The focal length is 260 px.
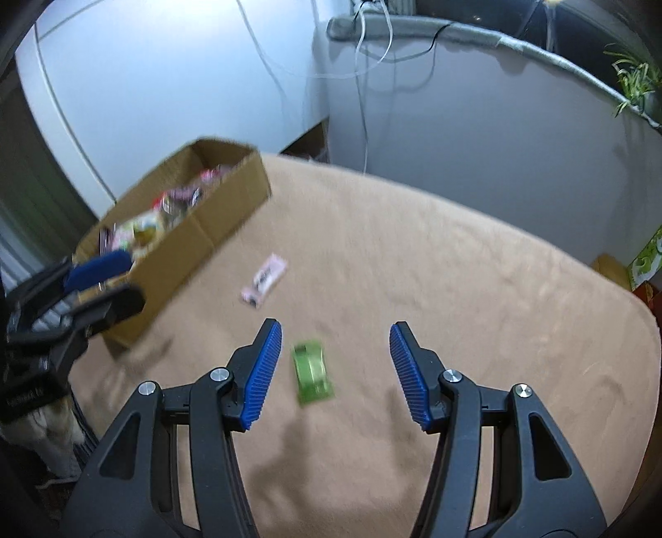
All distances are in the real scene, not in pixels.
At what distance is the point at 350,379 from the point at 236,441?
0.332 ft

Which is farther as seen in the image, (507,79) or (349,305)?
(507,79)

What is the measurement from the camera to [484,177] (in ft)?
1.852

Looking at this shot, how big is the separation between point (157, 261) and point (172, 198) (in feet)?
0.368

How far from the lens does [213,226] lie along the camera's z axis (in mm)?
234

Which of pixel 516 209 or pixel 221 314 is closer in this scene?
pixel 221 314

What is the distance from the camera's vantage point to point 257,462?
135 millimetres

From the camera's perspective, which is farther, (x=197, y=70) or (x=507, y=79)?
(x=507, y=79)

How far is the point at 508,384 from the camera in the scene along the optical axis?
14.5 cm

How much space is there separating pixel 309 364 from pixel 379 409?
0.060m

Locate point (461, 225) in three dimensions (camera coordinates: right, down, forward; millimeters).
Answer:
(130, -37, 235)

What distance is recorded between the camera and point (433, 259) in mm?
217

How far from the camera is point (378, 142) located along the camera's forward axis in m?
0.681

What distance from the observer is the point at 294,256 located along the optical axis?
23.7cm

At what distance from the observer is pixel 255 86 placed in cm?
43.4

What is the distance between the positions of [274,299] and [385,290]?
0.311 feet

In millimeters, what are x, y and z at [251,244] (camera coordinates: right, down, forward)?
(-85, -18, 252)

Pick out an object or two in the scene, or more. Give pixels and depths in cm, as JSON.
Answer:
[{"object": "green packet", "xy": [313, 370], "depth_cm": 17.2}]
